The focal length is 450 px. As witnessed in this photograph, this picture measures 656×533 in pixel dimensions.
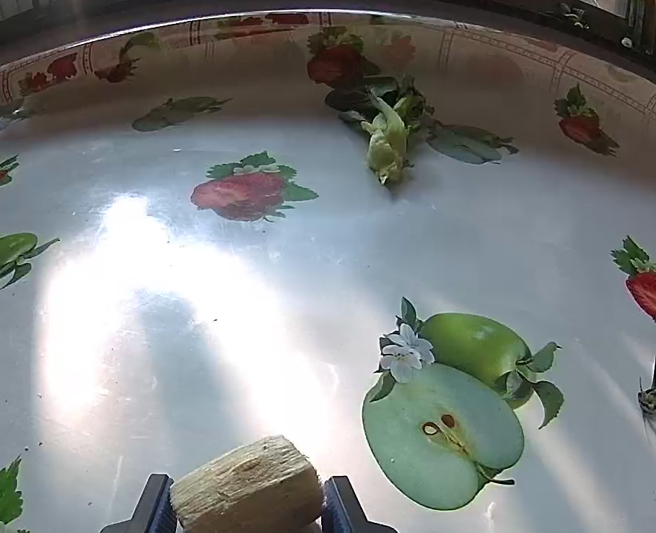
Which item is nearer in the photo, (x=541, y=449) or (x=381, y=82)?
(x=541, y=449)

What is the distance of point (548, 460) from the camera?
13.5 centimetres

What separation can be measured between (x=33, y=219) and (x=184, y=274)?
0.469 feet

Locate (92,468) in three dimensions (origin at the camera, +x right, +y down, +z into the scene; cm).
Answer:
(-7.9, 6.6, 12.3)

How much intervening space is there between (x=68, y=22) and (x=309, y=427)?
5.268 feet

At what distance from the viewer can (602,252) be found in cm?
24.4

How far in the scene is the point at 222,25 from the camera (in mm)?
384

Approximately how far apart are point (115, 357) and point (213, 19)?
0.37 metres

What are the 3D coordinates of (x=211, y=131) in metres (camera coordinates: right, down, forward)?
(-0.092, -0.116, 0.353)

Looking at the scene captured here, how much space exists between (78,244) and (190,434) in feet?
0.49

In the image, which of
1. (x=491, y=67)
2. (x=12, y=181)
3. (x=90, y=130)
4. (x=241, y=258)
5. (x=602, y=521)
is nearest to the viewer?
(x=602, y=521)

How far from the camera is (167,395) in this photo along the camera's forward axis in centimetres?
14.9

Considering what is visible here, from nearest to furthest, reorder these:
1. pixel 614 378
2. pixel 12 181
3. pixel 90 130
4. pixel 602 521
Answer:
1. pixel 602 521
2. pixel 614 378
3. pixel 12 181
4. pixel 90 130

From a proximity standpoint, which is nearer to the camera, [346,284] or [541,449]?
[541,449]

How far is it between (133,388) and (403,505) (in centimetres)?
10.6

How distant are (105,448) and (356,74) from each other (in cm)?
42.5

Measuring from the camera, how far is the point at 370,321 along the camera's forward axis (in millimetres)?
183

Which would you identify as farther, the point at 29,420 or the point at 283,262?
the point at 283,262

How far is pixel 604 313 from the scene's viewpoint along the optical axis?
0.20 m

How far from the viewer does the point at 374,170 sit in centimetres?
29.1

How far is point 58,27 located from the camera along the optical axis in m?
1.18

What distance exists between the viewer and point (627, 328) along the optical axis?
192 mm

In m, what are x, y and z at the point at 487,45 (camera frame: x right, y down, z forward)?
(0.173, -0.238, 0.408)
